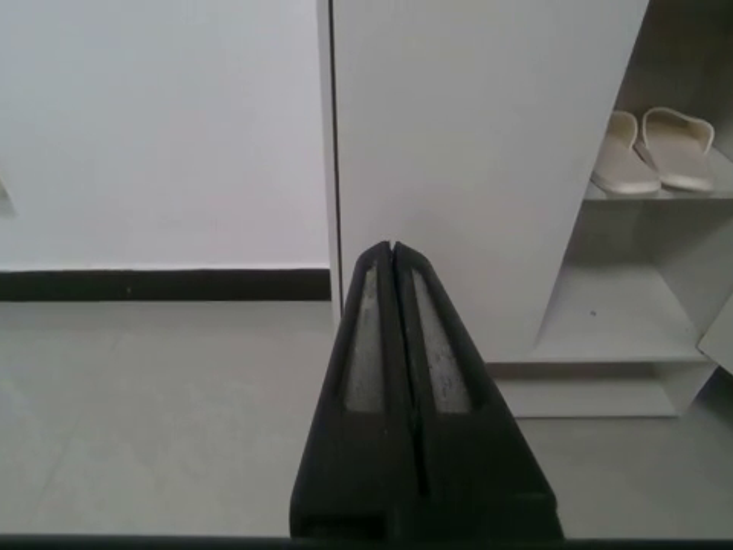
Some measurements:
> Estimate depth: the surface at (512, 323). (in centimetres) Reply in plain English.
Looking through the camera, the surface at (512, 323) is about 60.8 cm away.
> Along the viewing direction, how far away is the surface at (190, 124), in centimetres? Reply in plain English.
The camera is separated from the surface at (190, 124) by 70.9 cm.
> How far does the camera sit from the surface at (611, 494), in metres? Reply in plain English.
Along the camera's viewing axis, the surface at (611, 494) is 0.685 m out.
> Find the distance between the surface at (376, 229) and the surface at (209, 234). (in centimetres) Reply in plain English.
The distance from the surface at (376, 229) to the surface at (209, 234) is 41.0 cm.
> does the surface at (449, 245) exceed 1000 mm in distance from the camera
no
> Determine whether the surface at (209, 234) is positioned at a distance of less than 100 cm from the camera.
yes
